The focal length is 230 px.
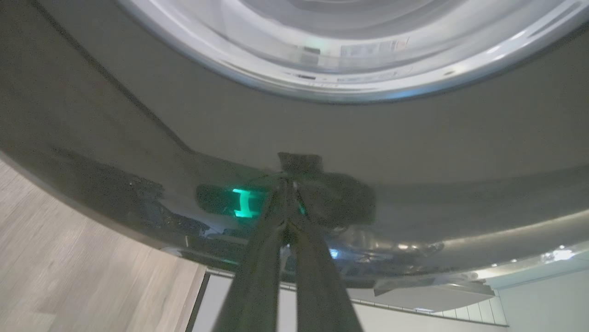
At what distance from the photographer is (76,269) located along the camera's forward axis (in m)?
0.589

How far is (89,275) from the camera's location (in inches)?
25.18

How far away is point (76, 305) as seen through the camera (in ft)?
1.964

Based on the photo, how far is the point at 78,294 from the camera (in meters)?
0.608

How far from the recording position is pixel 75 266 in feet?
1.917

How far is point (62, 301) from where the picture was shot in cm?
55.8

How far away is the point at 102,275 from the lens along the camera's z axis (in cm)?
69.3

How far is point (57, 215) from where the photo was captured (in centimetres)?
49.8
